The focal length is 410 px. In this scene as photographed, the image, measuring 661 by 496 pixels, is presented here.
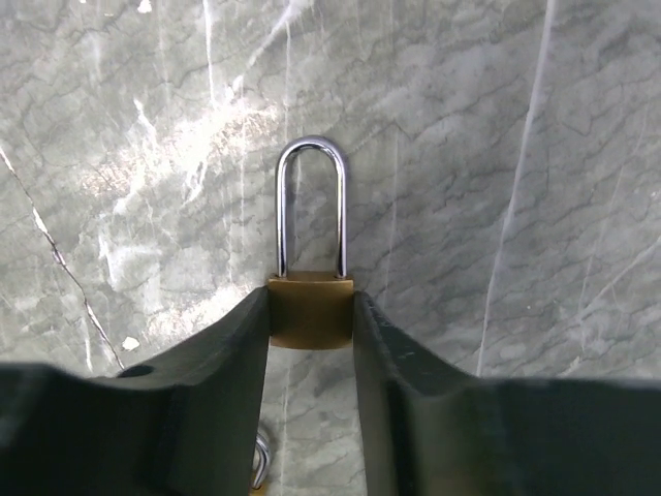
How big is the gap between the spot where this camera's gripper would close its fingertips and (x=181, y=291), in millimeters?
51

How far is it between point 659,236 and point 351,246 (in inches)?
4.30

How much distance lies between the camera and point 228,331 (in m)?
0.100

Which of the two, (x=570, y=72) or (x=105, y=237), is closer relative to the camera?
(x=570, y=72)

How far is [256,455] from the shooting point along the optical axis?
0.175 metres

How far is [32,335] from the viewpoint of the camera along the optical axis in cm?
16.2

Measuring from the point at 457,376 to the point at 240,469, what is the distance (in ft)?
0.190

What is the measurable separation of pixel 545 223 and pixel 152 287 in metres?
0.147

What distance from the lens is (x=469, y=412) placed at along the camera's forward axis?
36mm

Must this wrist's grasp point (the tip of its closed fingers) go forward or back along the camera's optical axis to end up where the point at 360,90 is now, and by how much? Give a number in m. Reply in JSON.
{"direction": "back", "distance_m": 0.019}

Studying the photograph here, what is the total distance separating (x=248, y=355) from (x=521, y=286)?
104 millimetres

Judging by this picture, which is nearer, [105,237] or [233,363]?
[233,363]

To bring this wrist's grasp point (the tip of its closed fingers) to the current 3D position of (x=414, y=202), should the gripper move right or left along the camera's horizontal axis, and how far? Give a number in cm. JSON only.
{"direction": "right", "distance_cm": 3.6}

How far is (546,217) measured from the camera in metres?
0.141

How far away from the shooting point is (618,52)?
12.5cm

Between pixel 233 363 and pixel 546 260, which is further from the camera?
pixel 546 260

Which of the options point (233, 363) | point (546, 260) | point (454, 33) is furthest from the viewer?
point (546, 260)

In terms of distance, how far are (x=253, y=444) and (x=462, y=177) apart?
0.106m

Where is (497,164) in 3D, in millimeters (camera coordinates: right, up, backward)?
(57, 29, -136)

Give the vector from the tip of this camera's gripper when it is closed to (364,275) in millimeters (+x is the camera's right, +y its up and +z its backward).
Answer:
(19, 9, 0)

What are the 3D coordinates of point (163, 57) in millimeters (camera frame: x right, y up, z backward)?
(-53, 62, -129)

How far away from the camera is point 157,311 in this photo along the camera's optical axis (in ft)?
0.515

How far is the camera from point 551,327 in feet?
0.504

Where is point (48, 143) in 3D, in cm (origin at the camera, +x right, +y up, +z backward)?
(-9.8, 3.7, -13.9)

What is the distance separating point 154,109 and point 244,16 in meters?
0.042

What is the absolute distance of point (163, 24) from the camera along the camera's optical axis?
0.415 ft

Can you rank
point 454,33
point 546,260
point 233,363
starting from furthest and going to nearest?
point 546,260, point 454,33, point 233,363
